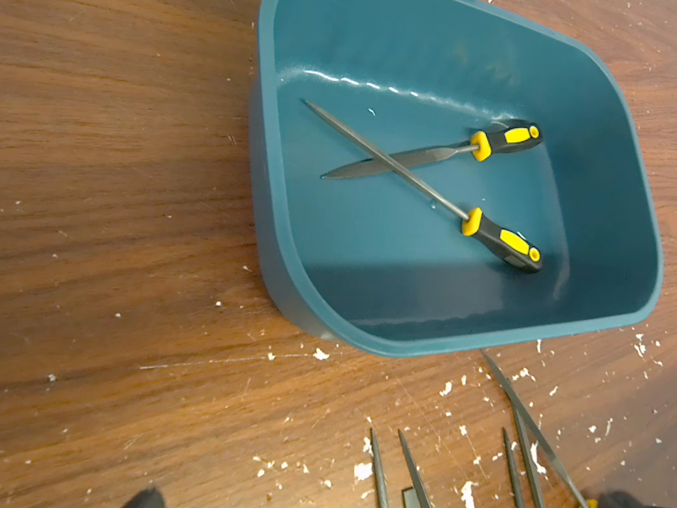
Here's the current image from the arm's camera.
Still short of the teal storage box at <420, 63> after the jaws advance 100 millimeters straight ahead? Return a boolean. true
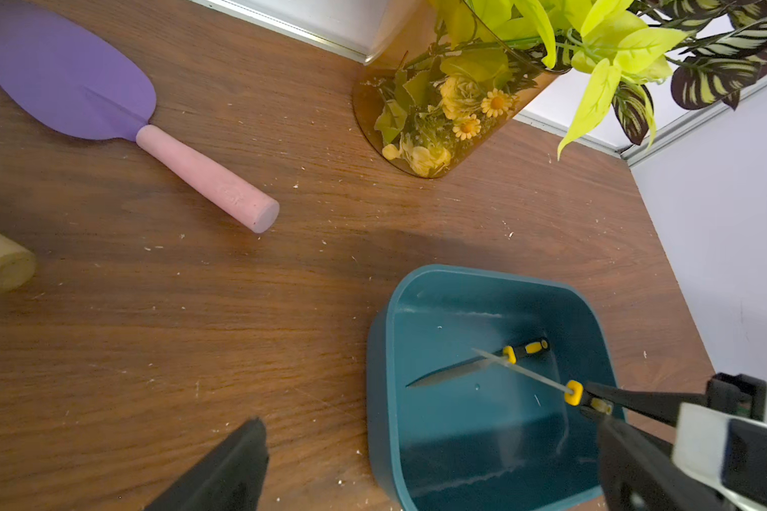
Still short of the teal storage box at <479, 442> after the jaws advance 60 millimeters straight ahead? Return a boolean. true
